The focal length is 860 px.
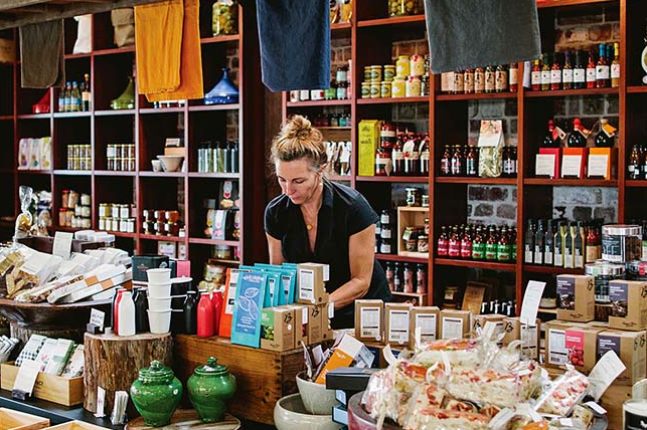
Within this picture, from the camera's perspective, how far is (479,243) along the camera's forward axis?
4.86 metres

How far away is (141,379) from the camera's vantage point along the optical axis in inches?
99.9

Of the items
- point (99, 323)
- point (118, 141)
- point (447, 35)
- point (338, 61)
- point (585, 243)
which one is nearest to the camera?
point (447, 35)

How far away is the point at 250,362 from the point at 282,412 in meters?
0.24

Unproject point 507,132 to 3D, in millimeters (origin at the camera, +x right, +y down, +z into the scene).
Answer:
(1066, -481, 5034)

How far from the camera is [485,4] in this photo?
2.23 m

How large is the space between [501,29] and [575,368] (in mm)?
897

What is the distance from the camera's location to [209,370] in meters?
2.51

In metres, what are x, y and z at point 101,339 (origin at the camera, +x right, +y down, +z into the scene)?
(-0.68, 0.38, 2.62)

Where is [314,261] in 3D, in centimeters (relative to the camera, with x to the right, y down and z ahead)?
(-4, 21, 394)

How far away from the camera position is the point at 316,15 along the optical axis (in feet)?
8.72

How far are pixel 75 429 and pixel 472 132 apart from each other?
3299 millimetres

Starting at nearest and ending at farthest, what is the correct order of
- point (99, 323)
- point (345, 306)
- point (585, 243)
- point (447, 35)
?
point (447, 35) < point (99, 323) < point (345, 306) < point (585, 243)

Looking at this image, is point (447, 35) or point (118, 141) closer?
point (447, 35)

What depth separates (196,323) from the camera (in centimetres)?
273

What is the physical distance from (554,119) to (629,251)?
7.34ft

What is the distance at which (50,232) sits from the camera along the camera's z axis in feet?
23.5

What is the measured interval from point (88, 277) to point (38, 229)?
431 centimetres

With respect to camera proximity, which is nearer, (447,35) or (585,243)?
(447,35)

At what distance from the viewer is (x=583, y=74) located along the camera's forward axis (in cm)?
447

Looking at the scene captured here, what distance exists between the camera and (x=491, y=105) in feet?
16.7

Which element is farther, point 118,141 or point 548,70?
point 118,141

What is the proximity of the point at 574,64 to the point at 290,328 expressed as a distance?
266 cm
